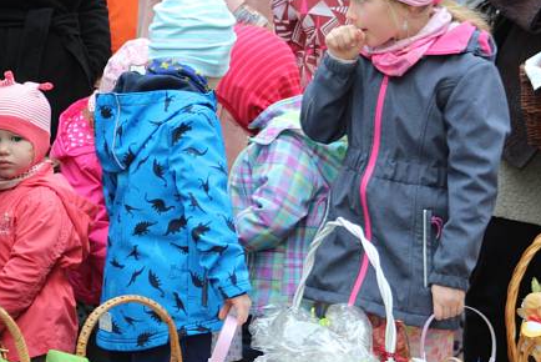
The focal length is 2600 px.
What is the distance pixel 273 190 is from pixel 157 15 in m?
0.64

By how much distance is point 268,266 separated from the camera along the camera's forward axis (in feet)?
25.8

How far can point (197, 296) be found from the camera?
24.1ft

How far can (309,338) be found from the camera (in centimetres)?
698

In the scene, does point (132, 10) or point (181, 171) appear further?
point (132, 10)

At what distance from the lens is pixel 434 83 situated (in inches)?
291

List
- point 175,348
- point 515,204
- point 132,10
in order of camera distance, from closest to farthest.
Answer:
point 175,348, point 515,204, point 132,10

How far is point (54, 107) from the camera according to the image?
30.2ft

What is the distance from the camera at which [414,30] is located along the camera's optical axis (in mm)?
7513

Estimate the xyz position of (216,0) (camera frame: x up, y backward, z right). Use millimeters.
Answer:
(541, -7828, -163)

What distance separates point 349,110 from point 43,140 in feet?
3.18

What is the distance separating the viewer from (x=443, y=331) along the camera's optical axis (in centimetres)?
754

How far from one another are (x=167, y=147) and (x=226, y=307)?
48cm

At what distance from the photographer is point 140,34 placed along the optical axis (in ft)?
32.1

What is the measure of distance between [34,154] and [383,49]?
1.16 meters

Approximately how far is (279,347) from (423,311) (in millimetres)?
495

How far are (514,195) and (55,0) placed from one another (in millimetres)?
1902

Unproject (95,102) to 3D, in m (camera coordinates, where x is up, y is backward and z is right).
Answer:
(0.23, -7.75, -0.52)

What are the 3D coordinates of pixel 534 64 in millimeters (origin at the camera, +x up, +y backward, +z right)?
(351, -7821, 794)

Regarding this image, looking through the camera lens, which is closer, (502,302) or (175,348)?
(175,348)

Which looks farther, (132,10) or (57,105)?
(132,10)

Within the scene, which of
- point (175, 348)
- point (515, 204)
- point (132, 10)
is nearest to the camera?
point (175, 348)

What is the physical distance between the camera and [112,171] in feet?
24.9
